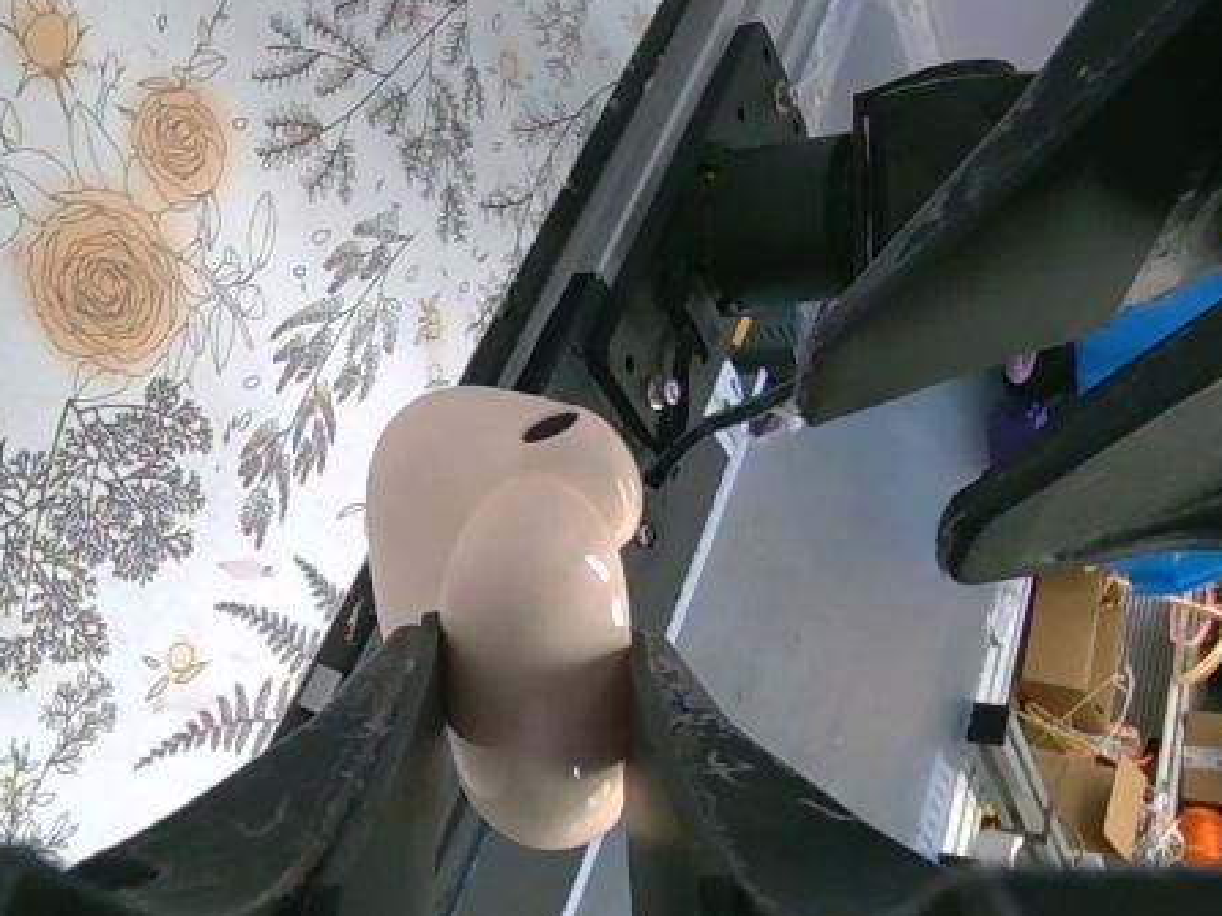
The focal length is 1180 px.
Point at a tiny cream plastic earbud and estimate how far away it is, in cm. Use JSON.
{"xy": [504, 501], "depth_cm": 13.6}
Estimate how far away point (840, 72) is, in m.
0.601
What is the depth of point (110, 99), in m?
0.269
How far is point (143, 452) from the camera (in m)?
0.278
